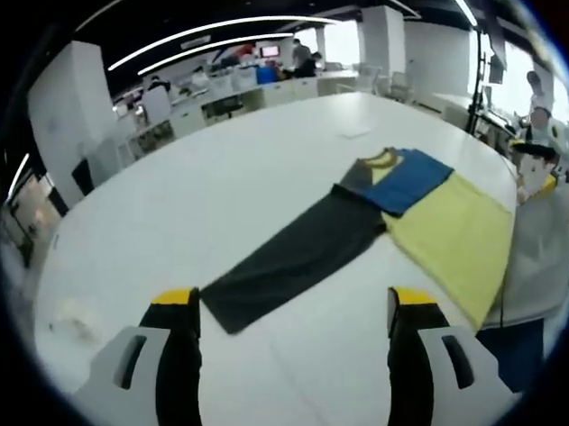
distance from the dark grey sleeve at (x=298, y=258) to the white table at (x=221, y=195) is roughly 242 mm
The actual distance between the point at (x=219, y=96) and the point at (x=250, y=199) is close to 2103 mm.
The dark grey sleeve at (x=298, y=258) sits 279 mm from the camera.
The additional distance from the camera to the point at (x=297, y=81), beyond the white table at (x=221, y=195), is 1642 mm.
The distance from the camera to the point at (x=265, y=100) is 2072 mm.
The depth of the point at (x=252, y=105) exceeds that of the point at (x=385, y=359) by 2333 mm.
